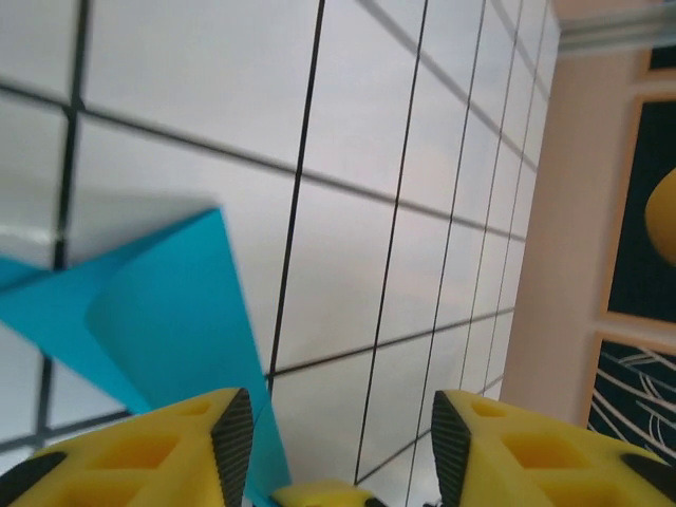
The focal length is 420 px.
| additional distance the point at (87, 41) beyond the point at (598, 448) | 57 millimeters |
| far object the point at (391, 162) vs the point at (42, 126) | The point at (391, 162) |
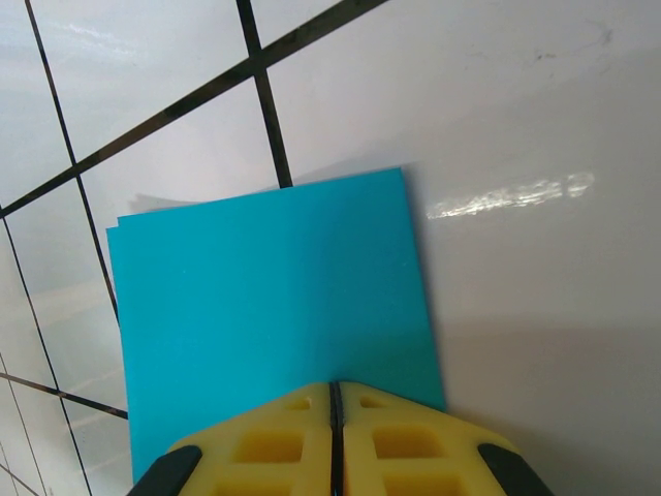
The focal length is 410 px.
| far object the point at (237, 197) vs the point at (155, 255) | The point at (155, 255) |
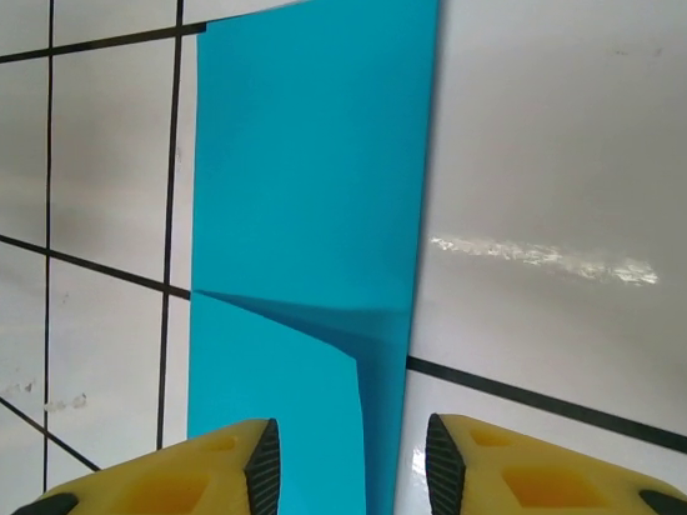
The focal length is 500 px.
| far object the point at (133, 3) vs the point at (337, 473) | The point at (133, 3) |
